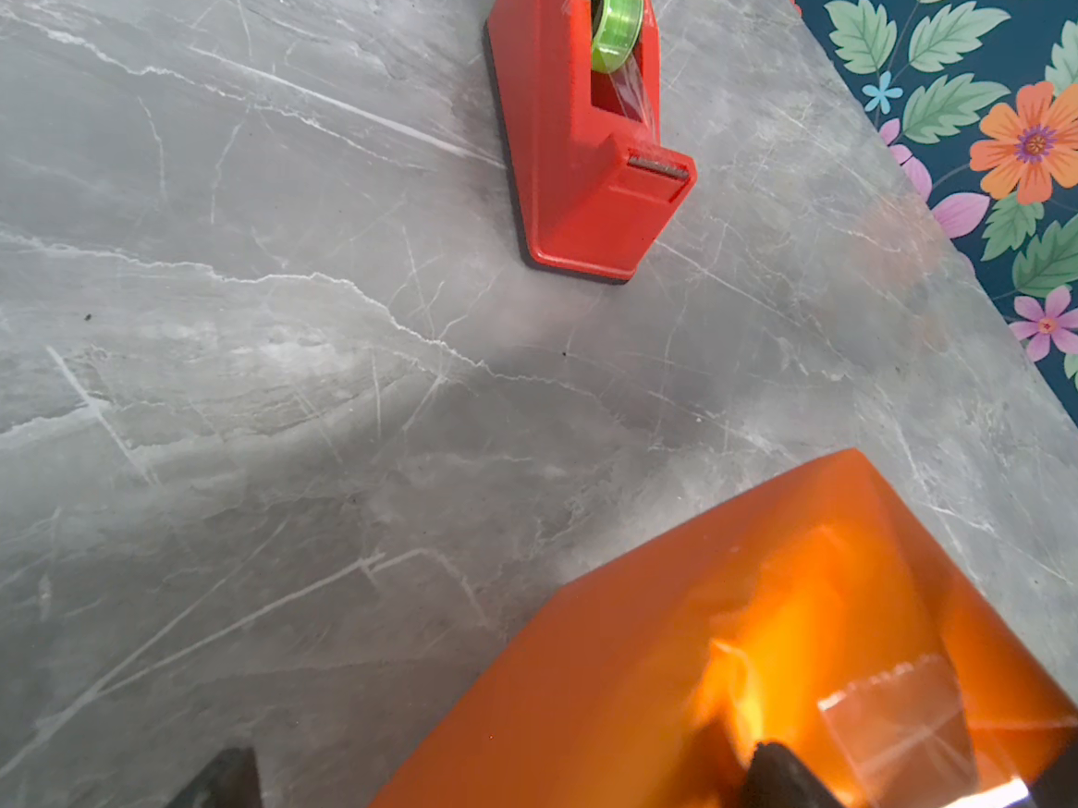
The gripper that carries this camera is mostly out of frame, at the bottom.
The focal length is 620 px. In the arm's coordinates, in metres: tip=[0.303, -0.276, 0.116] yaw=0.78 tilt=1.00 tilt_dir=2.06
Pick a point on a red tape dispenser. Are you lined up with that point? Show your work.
Red tape dispenser: at (606, 185)
Going straight down, the gripper lands at: (342, 779)
Offset right in the picture ≈ 0.072 m
Offset up in the picture ≈ 0.204 m
Picture right, in the arm's axes = (cos(yaw), sin(yaw)) = (cos(0.78), sin(0.78)) = (0.711, 0.703)
Picture up, in the arm's axes = (-sin(yaw), cos(yaw)) = (-0.703, 0.711)
Move = offset right × picture right + offset up × picture up = 0.072 × (0.711, 0.703) + 0.204 × (-0.703, 0.711) = (-0.092, 0.196) m
Goal = tip + move = (0.303, -0.276) + (-0.092, 0.196) = (0.211, -0.080) m
Distance to move = √((-0.092)² + 0.196²) = 0.217 m
Lined up (within 0.02 m)? 0.217 ≥ 0.02, so no
